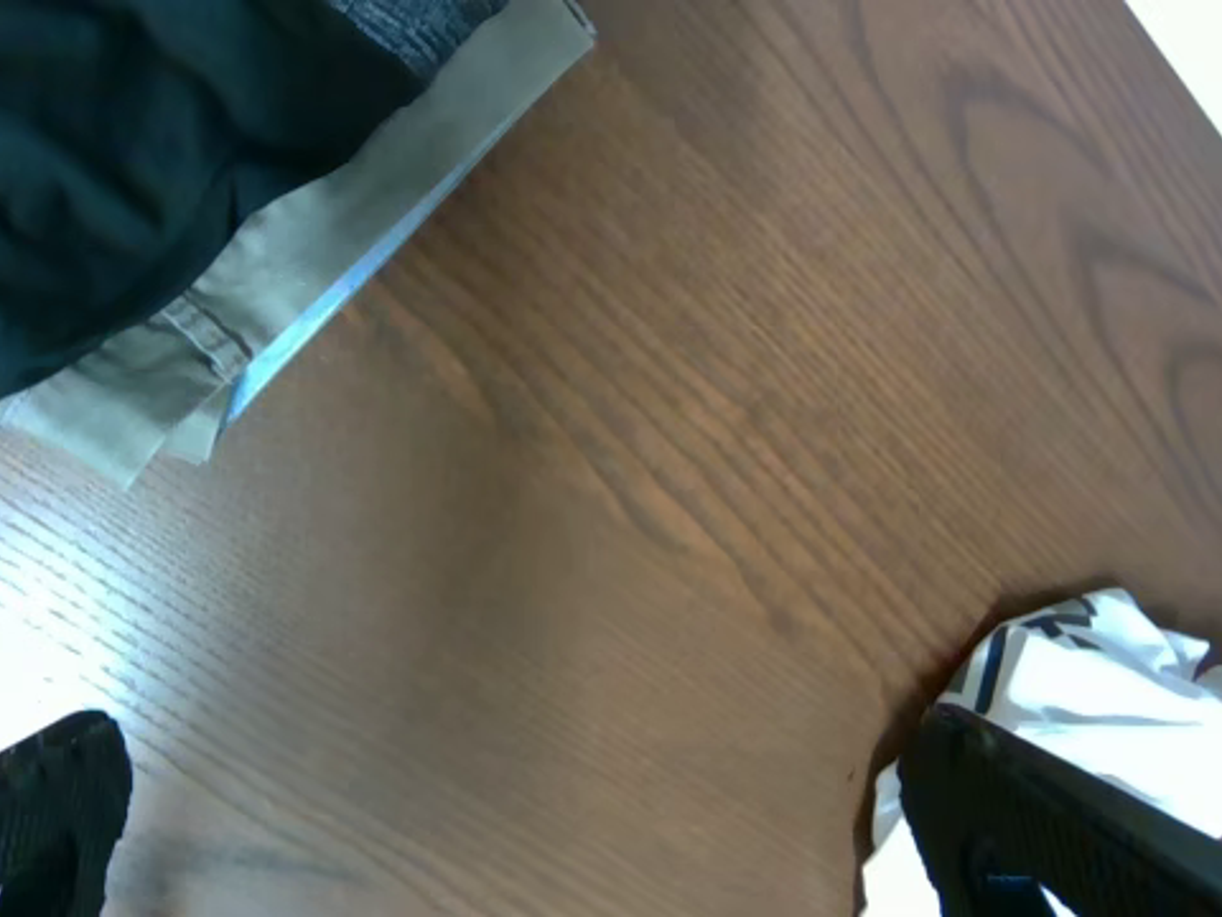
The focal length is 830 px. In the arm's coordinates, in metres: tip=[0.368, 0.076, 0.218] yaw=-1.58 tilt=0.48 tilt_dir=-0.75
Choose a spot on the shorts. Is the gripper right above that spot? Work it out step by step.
Shorts: at (29, 154)
Spot straight below the gripper: (313, 484)
Offset right in the picture ≈ -0.075 m
Offset up in the picture ≈ 0.094 m
Picture right, in the arm's axes = (cos(yaw), sin(yaw)) = (cos(-1.58), sin(-1.58)) = (-0.009, -1.000)
Picture up, in the arm's axes = (-sin(yaw), cos(yaw)) = (1.000, -0.009)
Move = offset right * picture right + offset up * picture up = -0.075 * (-0.009, -1.000) + 0.094 * (1.000, -0.009) = (0.095, 0.074) m
New position = tip + move = (0.368, 0.076) + (0.095, 0.074) = (0.463, 0.150) m
Length of the move = sqrt(0.095^2 + 0.074^2) = 0.120 m
Lined up (within 0.02 m)? 0.120 >= 0.02, so no
